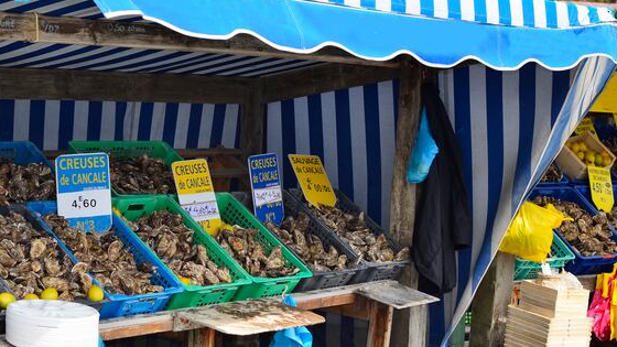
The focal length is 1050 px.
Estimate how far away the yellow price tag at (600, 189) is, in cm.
900.8
